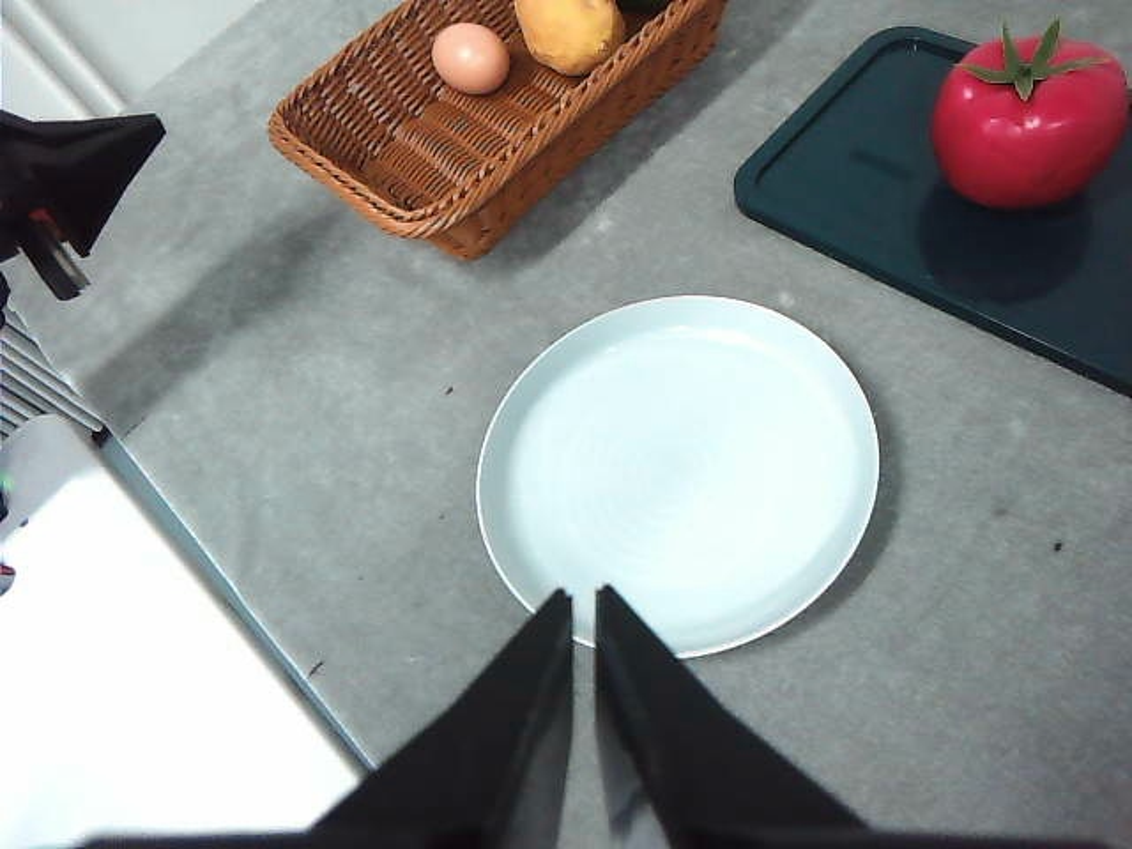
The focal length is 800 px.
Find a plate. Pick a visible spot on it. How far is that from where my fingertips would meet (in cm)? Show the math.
Where the fingertips would meet: at (586, 613), depth ≈ 12.3 cm
Plate: at (681, 469), depth ≈ 37.9 cm
Ahead = object depth - fingertip depth = 37.9 - 12.3 = 25.6 cm
Right of the fingertips ≈ 4.7 cm
Down from the fingertips ≈ -0.7 cm
Straight-line distance = √(ahead² + right² + down²) = √(25.6² + 4.7² + (-0.7)²) = 26.0 cm
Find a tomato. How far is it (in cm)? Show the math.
Pixel: (1028, 122)
Opposite edges: (1018, 37), (1042, 204)
Apparent size = √((1042 - 1018)² + (204 - 37)²) = 169 px
Physical size ≈ 7.7 cm
Depth = focal length × physical size / apparent size = 800 × 7.7 / 169 = 36.4 cm
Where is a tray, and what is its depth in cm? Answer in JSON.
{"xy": [867, 175], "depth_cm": 43.6}
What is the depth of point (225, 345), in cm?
51.7
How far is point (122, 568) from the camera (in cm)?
44.7
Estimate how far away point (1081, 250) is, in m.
0.378
